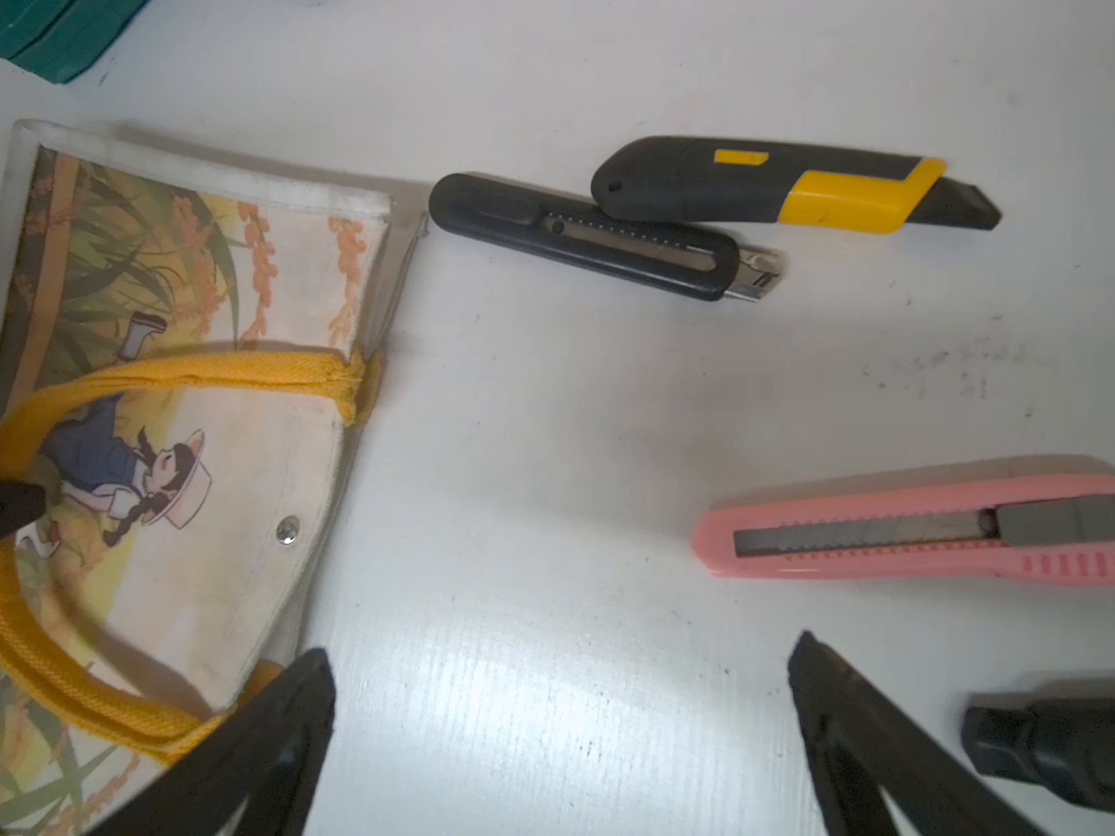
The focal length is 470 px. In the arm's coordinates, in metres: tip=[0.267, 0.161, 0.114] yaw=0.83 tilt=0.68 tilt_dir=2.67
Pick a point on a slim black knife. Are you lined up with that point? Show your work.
Slim black knife: at (602, 238)
Going straight down, the gripper lands at: (605, 593)
Gap right in the picture ≈ 0.001 m
Gap up in the picture ≈ 0.142 m
Picture right, in the arm's axes = (cos(yaw), sin(yaw)) = (cos(0.83), sin(0.83)) = (0.675, 0.738)
Picture up, in the arm's axes = (-sin(yaw), cos(yaw)) = (-0.738, 0.675)
Move = gap right · picture right + gap up · picture up = 0.001 · (0.675, 0.738) + 0.142 · (-0.738, 0.675) = (-0.104, 0.097) m
New position = tip + move = (0.267, 0.161) + (-0.104, 0.097) = (0.163, 0.258) m
Length of the move = √((-0.104)² + 0.097²) = 0.142 m
Lined up (within 0.02 m)? 0.142 ≥ 0.02, so no
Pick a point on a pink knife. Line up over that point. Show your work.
Pink knife: at (929, 527)
Going straight down, the gripper lands at: (605, 593)
Gap right in the picture ≈ 0.118 m
Gap up in the picture ≈ 0.028 m
Picture right, in the arm's axes = (cos(yaw), sin(yaw)) = (cos(0.83), sin(0.83)) = (0.675, 0.738)
Picture up, in the arm's axes = (-sin(yaw), cos(yaw)) = (-0.738, 0.675)
Move = gap right · picture right + gap up · picture up = 0.118 · (0.675, 0.738) + 0.028 · (-0.738, 0.675) = (0.059, 0.106) m
New position = tip + move = (0.267, 0.161) + (0.059, 0.106) = (0.326, 0.267) m
Length of the move = √(0.059² + 0.106²) = 0.121 m
Already lined up (within 0.02 m)? 0.121 ≥ 0.02, so no
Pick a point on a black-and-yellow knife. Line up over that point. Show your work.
Black-and-yellow knife: at (769, 186)
Going straight down, the gripper lands at: (605, 593)
Gap right in the picture ≈ 0.068 m
Gap up in the picture ≈ 0.149 m
Picture right, in the arm's axes = (cos(yaw), sin(yaw)) = (cos(0.83), sin(0.83)) = (0.675, 0.738)
Picture up, in the arm's axes = (-sin(yaw), cos(yaw)) = (-0.738, 0.675)
Move = gap right · picture right + gap up · picture up = 0.068 · (0.675, 0.738) + 0.149 · (-0.738, 0.675) = (-0.064, 0.151) m
New position = tip + move = (0.267, 0.161) + (-0.064, 0.151) = (0.203, 0.312) m
Length of the move = √((-0.064)² + 0.151²) = 0.164 m
Already lined up (within 0.02 m)? 0.164 ≥ 0.02, so no
